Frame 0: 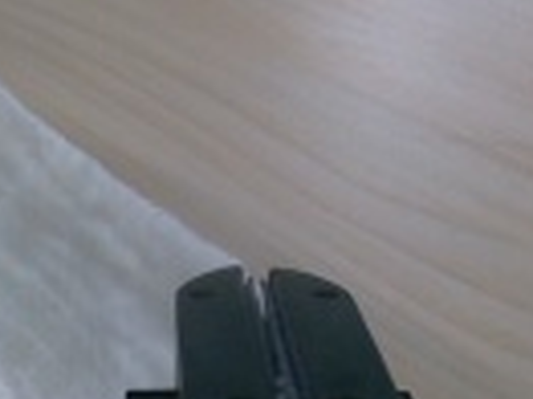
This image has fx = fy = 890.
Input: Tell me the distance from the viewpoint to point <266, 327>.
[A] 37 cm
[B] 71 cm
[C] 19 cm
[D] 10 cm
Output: [D]
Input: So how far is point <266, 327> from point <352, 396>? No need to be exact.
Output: 2 cm
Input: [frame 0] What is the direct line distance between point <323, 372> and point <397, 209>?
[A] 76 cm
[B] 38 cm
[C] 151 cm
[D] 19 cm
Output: [D]
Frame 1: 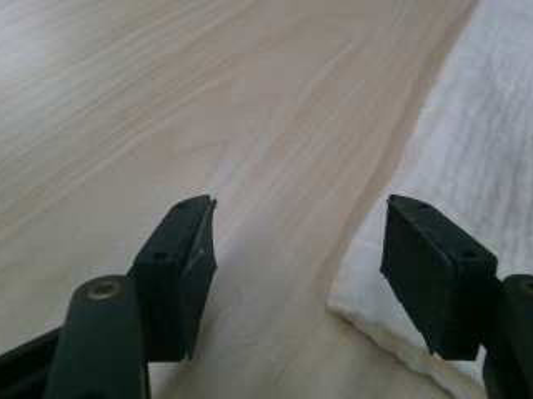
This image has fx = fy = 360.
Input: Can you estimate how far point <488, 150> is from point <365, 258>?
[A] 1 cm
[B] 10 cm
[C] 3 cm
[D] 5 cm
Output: [B]
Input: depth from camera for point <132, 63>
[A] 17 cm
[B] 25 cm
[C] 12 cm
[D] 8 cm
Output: [A]
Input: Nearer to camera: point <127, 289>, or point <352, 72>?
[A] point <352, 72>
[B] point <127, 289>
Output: [B]
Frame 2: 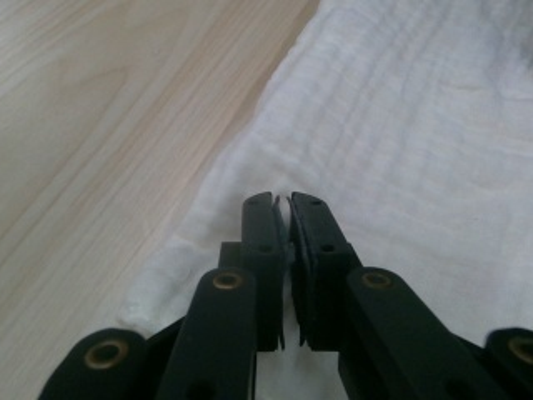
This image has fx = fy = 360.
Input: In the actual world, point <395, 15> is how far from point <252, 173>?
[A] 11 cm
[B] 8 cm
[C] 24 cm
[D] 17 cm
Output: [A]
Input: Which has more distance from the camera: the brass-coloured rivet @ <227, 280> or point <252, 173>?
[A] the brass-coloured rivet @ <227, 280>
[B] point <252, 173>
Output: [B]
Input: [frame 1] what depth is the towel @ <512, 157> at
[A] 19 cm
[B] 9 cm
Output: [A]
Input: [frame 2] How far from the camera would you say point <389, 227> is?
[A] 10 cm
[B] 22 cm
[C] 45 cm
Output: [A]
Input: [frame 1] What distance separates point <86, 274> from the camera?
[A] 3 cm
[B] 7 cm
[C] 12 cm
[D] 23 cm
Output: [C]
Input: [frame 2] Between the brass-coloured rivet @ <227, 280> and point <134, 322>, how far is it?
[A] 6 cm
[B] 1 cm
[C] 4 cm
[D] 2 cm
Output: [C]
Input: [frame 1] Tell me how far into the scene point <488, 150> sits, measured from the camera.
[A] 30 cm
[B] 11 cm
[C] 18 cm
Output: [C]
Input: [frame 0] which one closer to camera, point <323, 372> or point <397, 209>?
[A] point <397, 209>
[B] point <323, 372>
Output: [B]
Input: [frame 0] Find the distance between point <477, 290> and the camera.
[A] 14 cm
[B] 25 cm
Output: [B]
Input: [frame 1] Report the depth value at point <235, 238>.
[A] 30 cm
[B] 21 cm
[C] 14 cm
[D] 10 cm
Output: [C]
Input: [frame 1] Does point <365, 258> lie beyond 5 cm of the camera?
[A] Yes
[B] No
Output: [A]
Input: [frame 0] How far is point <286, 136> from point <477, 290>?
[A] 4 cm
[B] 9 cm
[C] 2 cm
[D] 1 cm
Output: [B]
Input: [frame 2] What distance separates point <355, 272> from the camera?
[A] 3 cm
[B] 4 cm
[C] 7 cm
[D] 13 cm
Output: [C]
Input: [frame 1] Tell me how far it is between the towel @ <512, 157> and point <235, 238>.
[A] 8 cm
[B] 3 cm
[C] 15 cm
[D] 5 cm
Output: [C]
